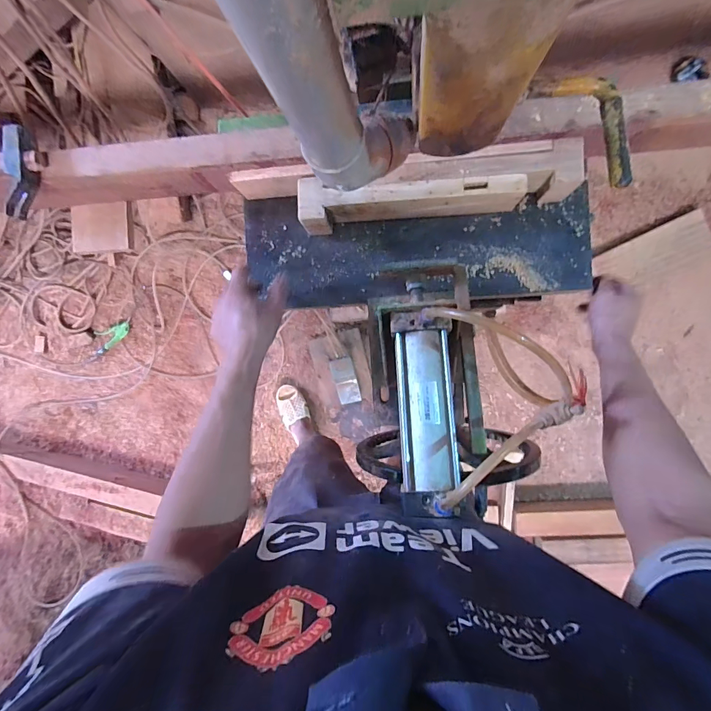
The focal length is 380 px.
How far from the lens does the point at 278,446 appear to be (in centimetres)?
135.4

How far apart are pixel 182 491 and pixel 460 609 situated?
0.944 feet

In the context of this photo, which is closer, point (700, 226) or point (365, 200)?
point (365, 200)

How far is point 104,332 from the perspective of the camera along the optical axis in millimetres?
1381

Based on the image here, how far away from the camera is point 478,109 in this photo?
0.835 ft

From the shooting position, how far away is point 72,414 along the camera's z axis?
1.42m

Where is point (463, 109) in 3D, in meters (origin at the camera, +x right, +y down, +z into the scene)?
(0.075, -0.169, 0.254)

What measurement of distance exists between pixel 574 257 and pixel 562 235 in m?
0.04

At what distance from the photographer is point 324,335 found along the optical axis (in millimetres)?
1317

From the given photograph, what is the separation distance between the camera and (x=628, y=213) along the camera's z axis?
1182 mm

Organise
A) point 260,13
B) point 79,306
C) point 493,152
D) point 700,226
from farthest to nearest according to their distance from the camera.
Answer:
point 79,306
point 700,226
point 493,152
point 260,13

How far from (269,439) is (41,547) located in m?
0.95

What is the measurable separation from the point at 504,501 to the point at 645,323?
726mm

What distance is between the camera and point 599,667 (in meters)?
0.21

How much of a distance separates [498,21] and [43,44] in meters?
1.13

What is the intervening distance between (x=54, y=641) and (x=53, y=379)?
1.53 metres

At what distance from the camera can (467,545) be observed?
355mm

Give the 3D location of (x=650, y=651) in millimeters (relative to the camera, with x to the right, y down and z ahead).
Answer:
(165, 166, 211)

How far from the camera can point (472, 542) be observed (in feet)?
1.18

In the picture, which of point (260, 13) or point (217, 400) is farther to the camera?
point (217, 400)

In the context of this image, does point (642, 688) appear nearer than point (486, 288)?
Yes

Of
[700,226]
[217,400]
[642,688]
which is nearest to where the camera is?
[642,688]

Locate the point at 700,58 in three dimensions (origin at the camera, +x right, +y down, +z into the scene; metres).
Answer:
(1.037, -0.893, 1.100)
